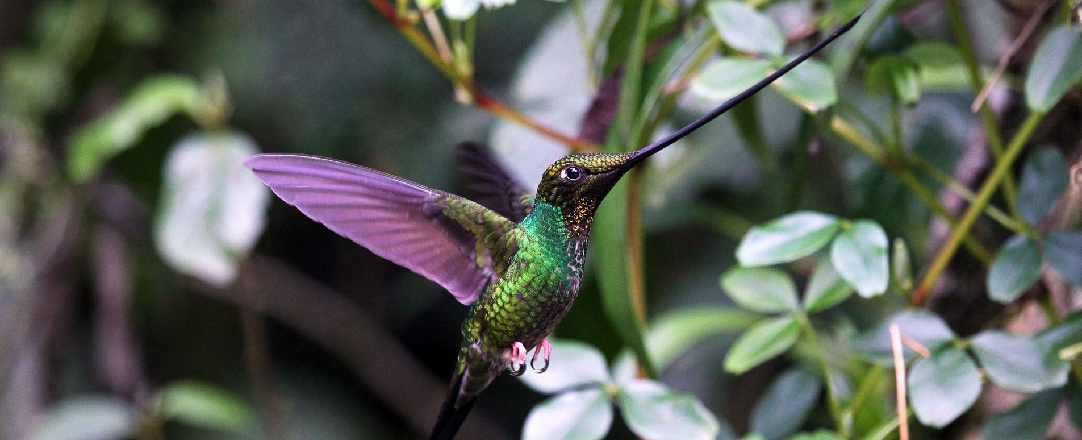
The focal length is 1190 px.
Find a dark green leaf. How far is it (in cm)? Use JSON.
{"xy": [786, 239], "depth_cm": 41.8}
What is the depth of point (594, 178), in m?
0.315
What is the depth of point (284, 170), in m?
0.318
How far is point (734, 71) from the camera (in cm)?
40.7
